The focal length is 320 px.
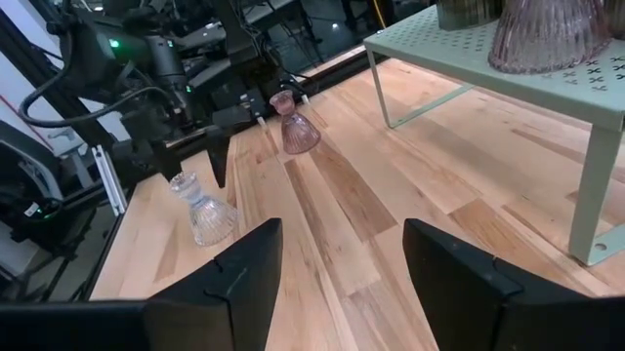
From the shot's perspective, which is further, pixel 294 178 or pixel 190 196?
pixel 294 178

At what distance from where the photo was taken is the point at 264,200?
46.4 cm

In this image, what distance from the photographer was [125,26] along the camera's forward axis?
0.358m

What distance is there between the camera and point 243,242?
0.084 meters

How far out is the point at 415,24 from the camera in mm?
388

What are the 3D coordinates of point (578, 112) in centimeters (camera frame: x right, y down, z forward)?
(14.5, -3.5, 17.3)

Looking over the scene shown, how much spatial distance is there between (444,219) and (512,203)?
2.49 inches

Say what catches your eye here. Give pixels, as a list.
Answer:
- pink glass holder (295,128)

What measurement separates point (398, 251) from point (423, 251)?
0.227 m

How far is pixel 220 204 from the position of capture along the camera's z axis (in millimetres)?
440

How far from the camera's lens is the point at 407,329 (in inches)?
9.66

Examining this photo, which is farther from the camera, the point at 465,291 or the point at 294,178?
the point at 294,178

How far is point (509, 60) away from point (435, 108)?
27.2 centimetres

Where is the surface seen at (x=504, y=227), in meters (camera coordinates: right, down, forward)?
(0.168, 0.047, 0.282)

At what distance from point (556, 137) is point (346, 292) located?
11.13 inches

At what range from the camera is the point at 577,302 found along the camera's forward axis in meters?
0.044

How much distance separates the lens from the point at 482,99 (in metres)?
0.453

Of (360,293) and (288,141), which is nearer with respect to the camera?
(360,293)
